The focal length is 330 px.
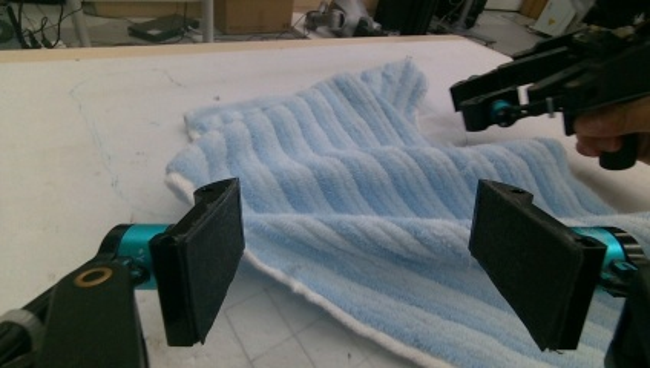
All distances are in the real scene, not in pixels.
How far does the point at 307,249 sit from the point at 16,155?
6.74 inches

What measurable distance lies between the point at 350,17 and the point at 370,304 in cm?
257.6

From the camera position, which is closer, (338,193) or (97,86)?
(338,193)

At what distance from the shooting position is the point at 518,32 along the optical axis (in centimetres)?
386.2

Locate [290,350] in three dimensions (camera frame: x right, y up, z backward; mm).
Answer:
(-14, -66, -131)

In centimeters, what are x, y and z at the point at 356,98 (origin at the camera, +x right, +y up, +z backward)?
(2.4, 6.6, -25.8)

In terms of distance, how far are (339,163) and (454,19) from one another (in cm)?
378.7

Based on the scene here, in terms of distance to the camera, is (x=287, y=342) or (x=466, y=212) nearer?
(x=287, y=342)

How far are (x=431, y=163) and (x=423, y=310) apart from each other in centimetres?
8.5

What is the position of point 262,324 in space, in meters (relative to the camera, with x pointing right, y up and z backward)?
(-0.026, -0.058, -0.138)

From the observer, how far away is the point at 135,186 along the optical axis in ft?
0.599

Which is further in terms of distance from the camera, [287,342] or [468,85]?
[468,85]

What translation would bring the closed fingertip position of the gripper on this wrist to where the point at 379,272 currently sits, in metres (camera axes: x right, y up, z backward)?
(0.016, -0.035, -0.046)

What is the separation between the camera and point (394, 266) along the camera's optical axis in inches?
6.32

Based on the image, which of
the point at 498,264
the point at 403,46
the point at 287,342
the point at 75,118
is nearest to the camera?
the point at 498,264

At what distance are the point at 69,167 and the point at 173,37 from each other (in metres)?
2.115

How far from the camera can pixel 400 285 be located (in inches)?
6.18

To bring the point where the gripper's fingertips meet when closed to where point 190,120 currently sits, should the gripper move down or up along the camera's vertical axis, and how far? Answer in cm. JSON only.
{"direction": "up", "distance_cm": 5.3}

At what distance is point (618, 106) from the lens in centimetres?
22.1

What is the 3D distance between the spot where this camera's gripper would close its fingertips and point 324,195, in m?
0.072

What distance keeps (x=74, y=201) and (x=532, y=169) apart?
0.267 m

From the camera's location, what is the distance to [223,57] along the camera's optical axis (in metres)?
0.337

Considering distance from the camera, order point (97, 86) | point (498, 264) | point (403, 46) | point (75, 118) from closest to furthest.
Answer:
1. point (498, 264)
2. point (75, 118)
3. point (97, 86)
4. point (403, 46)

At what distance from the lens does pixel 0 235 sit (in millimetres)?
145

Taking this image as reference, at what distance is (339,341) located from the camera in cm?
13.8

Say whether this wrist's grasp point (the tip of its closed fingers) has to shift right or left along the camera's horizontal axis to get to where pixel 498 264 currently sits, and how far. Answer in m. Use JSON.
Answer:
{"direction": "right", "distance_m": 0.037}

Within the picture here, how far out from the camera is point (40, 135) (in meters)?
0.198
